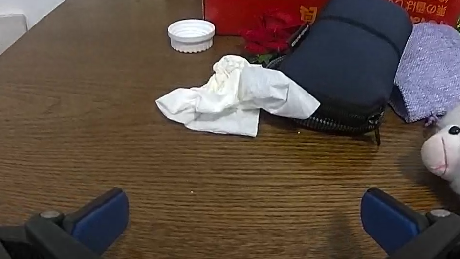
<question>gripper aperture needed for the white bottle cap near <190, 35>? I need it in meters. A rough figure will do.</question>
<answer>0.04 meters</answer>
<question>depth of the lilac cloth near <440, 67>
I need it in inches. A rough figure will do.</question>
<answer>11 inches</answer>
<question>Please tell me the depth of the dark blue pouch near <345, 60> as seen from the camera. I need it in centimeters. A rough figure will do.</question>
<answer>22 centimeters</answer>
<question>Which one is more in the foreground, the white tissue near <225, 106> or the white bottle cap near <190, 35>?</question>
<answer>The white tissue</answer>
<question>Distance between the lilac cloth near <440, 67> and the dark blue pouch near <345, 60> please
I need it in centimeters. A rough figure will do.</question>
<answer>11 centimeters</answer>
